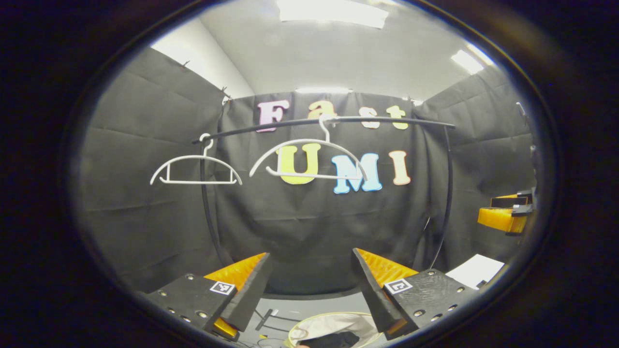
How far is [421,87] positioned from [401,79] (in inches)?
19.36

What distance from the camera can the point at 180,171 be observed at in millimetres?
719

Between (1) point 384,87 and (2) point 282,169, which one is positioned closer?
(2) point 282,169

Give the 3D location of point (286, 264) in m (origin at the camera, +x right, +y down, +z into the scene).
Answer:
(-0.162, 0.722, 0.934)

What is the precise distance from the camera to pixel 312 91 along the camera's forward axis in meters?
1.196

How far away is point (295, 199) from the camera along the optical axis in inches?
39.95

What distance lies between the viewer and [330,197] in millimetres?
1003

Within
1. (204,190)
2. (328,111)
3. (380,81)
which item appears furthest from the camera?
(380,81)

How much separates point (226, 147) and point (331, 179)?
850 millimetres

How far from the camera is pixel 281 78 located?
7.322 feet

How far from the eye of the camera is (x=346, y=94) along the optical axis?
113.4cm

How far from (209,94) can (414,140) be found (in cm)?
176.8

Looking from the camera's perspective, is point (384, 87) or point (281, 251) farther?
point (384, 87)

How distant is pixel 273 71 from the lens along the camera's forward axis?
2036mm

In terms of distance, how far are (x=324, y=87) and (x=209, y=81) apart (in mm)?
2215

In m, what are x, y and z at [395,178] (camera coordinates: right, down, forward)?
(0.606, 0.020, 0.962)

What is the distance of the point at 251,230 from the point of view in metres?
0.960

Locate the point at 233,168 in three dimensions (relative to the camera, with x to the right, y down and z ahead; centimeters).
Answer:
(-55.6, -6.3, 104.4)

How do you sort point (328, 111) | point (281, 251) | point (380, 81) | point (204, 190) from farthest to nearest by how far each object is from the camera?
point (380, 81), point (328, 111), point (281, 251), point (204, 190)

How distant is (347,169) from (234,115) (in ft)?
3.569

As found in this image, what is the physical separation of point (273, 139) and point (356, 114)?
0.684 meters

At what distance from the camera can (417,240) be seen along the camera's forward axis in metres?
0.900
